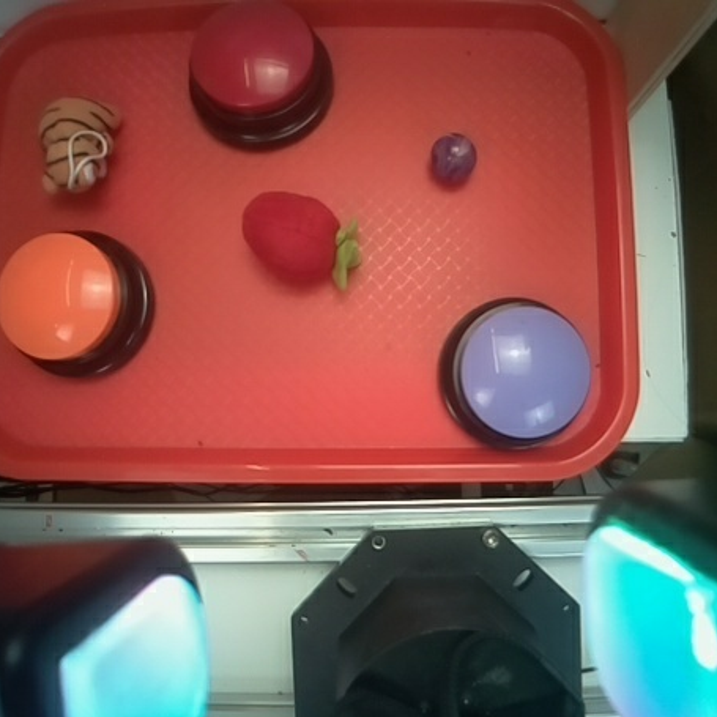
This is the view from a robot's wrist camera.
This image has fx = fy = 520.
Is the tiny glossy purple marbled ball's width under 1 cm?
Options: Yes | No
No
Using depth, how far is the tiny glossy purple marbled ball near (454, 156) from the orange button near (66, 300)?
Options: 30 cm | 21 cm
21 cm
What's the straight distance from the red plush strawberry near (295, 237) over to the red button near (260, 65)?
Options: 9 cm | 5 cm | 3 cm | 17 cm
9 cm
